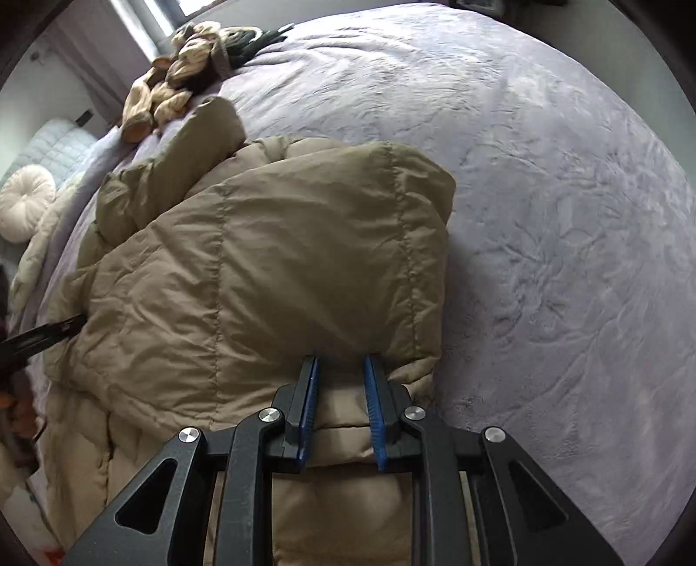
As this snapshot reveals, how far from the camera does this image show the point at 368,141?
208 mm

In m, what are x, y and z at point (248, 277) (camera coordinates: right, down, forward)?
(-0.044, -0.009, 0.122)

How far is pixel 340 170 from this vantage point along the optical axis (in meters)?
0.126

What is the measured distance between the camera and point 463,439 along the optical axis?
0.068 m

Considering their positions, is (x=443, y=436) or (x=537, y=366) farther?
(x=537, y=366)

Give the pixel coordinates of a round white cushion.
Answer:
(26, 204)

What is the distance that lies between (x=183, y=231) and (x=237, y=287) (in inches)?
2.71

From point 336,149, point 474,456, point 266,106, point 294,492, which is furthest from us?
point 266,106

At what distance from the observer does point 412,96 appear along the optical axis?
229 millimetres

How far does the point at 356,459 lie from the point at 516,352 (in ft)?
0.314

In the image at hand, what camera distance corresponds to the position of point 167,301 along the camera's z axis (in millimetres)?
129

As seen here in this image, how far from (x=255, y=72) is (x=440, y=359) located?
659mm

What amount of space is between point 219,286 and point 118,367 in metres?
0.093

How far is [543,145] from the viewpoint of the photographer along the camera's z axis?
15.6 cm

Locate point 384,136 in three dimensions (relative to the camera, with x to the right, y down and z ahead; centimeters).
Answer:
(3.9, -14.3, 20.6)

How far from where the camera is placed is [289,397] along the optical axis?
0.294ft

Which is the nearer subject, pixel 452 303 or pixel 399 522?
pixel 399 522

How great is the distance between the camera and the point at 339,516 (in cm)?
8.2
